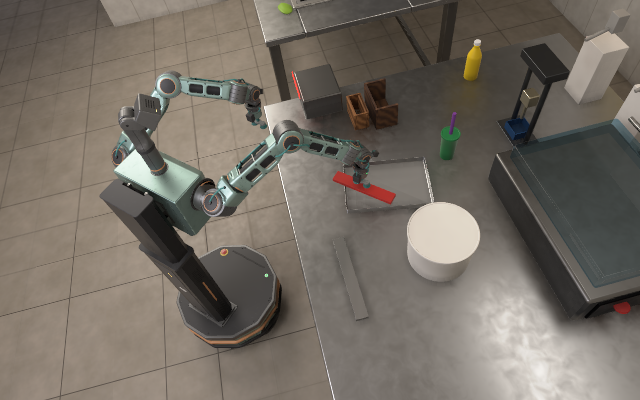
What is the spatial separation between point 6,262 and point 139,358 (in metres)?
1.290

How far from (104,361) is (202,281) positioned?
1.066m

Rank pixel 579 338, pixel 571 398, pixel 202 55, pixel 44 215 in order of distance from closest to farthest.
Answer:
1. pixel 571 398
2. pixel 579 338
3. pixel 44 215
4. pixel 202 55

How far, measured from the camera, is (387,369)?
1589 mm

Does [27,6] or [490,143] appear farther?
[27,6]

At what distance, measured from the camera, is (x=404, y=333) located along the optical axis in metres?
1.653

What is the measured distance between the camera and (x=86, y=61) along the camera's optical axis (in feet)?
14.003

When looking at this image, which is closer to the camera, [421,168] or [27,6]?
[421,168]

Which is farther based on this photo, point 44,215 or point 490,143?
point 44,215

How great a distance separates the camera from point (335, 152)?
1668 millimetres

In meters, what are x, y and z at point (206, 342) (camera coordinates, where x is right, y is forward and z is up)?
(-0.629, 2.491, -0.789)

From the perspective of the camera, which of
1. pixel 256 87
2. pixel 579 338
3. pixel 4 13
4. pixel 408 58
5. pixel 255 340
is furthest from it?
pixel 4 13

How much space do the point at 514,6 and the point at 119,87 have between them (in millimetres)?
3604

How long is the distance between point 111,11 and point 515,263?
4.404 m

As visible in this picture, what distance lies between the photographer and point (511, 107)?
7.294ft

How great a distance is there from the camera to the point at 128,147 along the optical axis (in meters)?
1.785

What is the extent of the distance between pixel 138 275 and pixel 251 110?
158.6cm

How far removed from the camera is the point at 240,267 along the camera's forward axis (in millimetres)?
2555

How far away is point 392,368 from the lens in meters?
1.589

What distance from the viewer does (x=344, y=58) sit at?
12.748ft

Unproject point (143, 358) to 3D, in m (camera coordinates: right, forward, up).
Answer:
(-1.012, 2.578, -0.909)

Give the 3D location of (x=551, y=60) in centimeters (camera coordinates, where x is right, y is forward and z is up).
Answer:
(90.9, 176.5, 54.8)

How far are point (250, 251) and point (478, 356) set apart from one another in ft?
4.684
